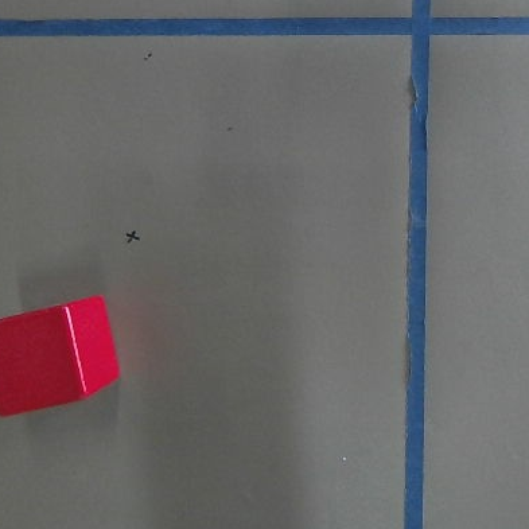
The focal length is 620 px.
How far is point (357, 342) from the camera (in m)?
0.355
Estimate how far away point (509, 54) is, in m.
0.354
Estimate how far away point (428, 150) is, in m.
0.355
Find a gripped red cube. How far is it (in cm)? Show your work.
Pixel: (49, 357)
Edges: (38, 310), (60, 403)
Size in the image = sqrt((60 - 38)^2 + (403 - 310)^2) = 96 px
Actual size: about 4.8 cm
Distance = focal length * actual size / size in the image = 620 * 4.8 / 96 = 31.0 cm
